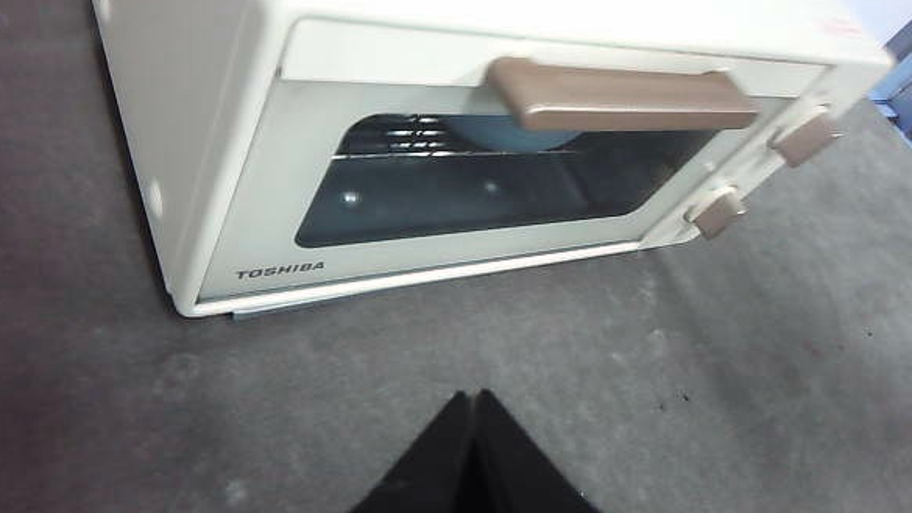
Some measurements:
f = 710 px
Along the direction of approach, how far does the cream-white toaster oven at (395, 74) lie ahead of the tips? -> Something like 0.131 m.
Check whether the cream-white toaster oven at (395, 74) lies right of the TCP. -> no
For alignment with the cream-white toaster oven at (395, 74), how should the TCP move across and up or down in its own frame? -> Move the gripper 0.027 m to the left and 0.041 m up.
